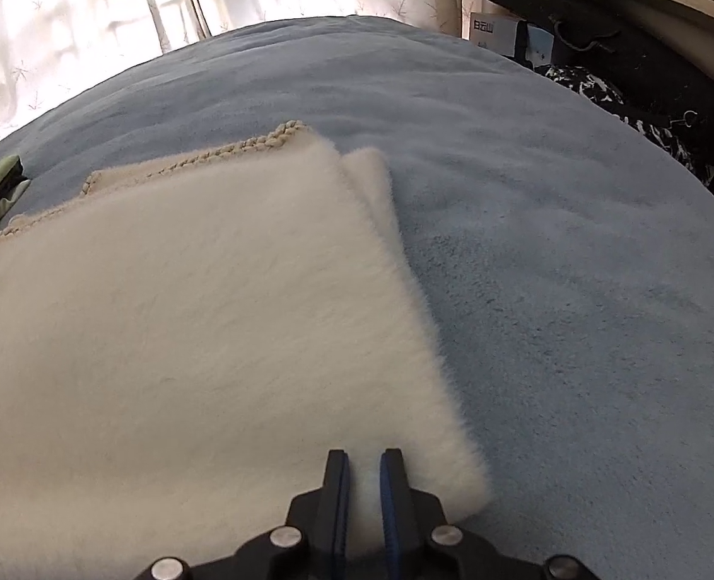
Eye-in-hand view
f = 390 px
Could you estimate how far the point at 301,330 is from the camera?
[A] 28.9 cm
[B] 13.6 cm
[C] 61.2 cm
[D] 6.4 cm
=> B
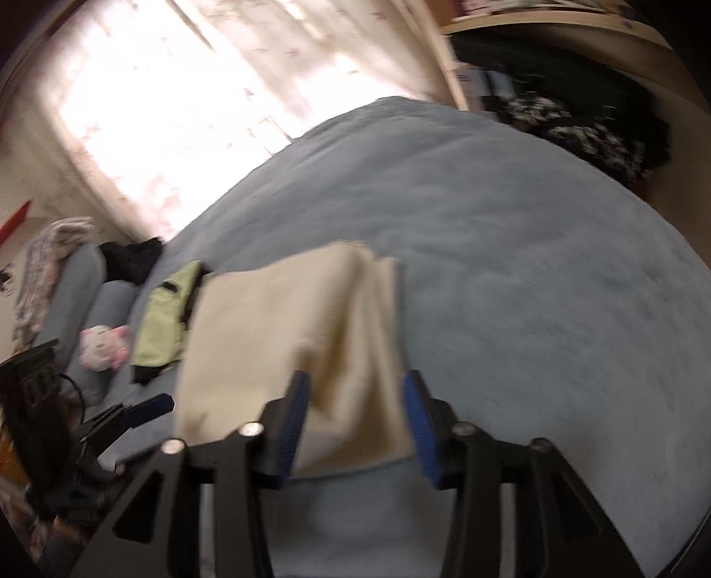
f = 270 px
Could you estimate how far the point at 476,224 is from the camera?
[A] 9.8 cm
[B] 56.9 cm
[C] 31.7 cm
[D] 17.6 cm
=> C
